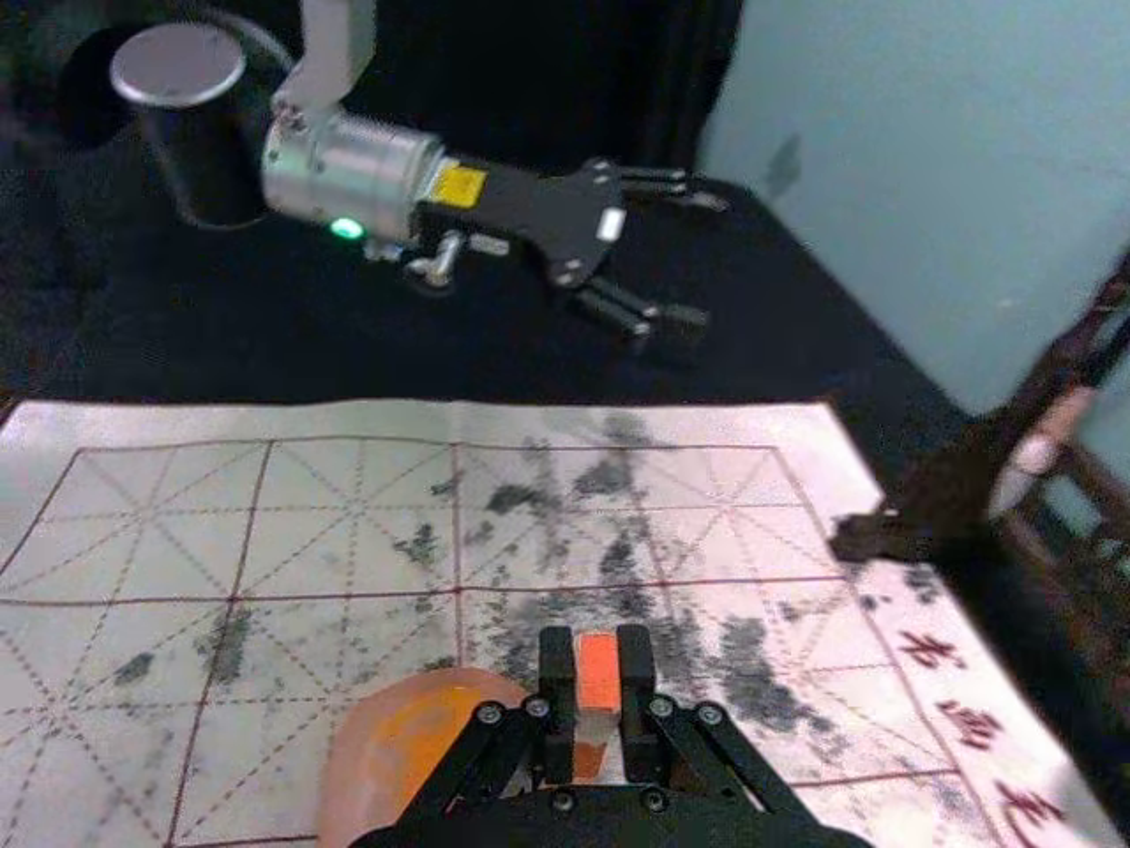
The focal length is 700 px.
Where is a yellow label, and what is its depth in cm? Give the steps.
Position in the image: (461, 184)
Endpoints: (437, 181), (481, 192)
Span in the image = sqrt((481 - 437)^2 + (192 - 181)^2) = 45 px
Real span: about 2.3 cm
Distance from the camera = focal length * real span / span in the image = 700 * 2.3 / 45 = 35.8 cm
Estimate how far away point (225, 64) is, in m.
0.317
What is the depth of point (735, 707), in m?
0.293
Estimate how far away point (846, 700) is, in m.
0.301
